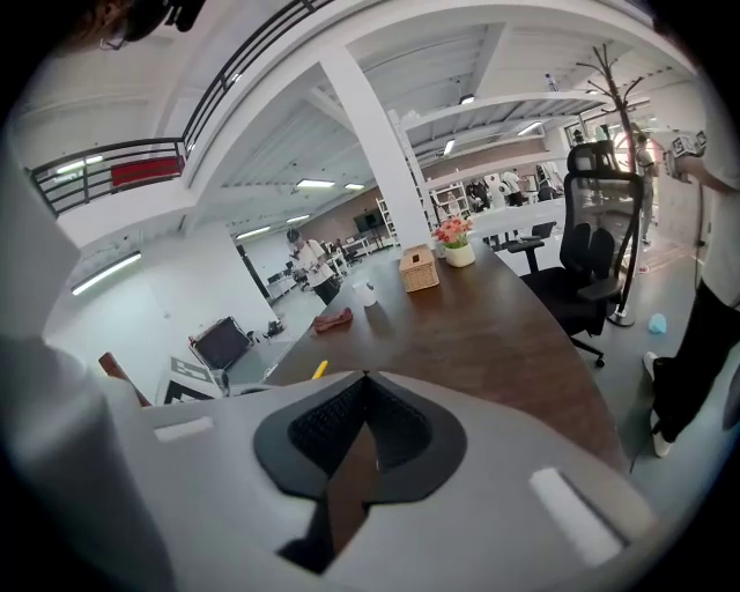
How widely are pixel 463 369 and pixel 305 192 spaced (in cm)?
485.6

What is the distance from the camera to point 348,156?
3048 mm

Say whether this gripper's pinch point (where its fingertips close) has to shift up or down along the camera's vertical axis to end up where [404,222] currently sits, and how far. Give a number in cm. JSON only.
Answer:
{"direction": "up", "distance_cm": 48.7}

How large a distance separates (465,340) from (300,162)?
11.462 feet

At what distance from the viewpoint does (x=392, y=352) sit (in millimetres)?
411

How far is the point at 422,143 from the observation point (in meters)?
1.22

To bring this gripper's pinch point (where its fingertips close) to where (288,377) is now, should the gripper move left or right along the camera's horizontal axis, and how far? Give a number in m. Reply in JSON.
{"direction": "left", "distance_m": 0.237}

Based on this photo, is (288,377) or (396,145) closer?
(288,377)

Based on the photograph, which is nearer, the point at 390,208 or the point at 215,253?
the point at 390,208

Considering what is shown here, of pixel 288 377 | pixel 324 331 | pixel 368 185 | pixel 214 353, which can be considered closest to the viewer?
pixel 288 377

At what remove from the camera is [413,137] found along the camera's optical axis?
1.04 meters

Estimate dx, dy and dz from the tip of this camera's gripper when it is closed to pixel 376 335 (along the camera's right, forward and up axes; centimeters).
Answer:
(2.3, 38.6, -7.8)

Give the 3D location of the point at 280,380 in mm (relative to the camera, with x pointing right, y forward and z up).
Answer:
(-269, 452, -271)

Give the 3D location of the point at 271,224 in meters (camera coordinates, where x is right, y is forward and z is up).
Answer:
(-2.664, 4.143, 1.752)

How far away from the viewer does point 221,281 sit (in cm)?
273.3

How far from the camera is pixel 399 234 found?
111.1cm

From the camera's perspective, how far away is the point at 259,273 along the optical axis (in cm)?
435.7

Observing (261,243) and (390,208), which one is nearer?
(390,208)

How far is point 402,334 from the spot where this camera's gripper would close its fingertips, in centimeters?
36.4

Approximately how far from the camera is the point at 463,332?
0.37 meters

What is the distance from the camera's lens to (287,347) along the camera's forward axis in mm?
2184

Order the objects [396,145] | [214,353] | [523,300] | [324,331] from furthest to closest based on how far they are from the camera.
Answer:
[214,353], [396,145], [324,331], [523,300]

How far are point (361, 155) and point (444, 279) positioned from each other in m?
3.91

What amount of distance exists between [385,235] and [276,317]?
3.63m

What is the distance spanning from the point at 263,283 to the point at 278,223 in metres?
1.71

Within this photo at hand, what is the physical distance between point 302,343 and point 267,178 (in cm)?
328.9

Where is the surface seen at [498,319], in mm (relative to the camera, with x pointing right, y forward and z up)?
(300, 352, -69)
